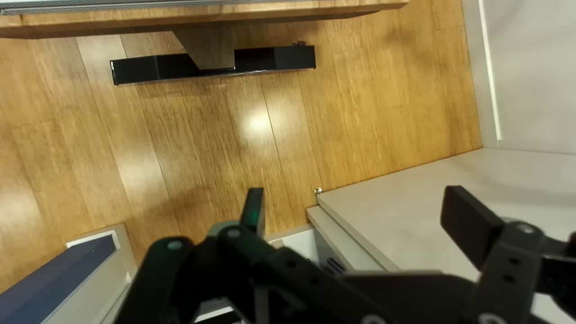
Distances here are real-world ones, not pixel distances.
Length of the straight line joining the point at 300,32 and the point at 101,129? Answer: 29.8 inches
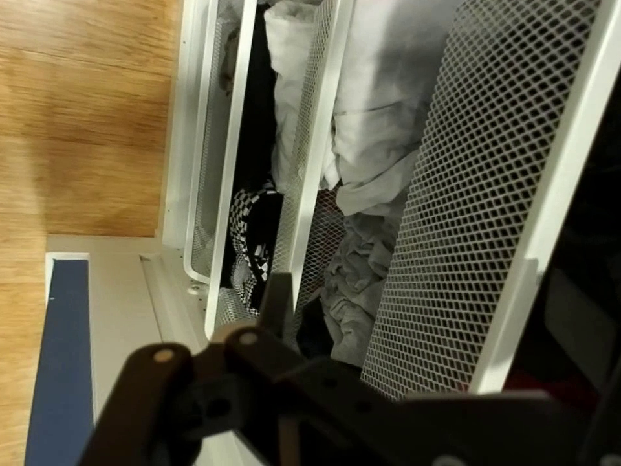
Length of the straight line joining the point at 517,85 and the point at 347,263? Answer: 12.3 inches
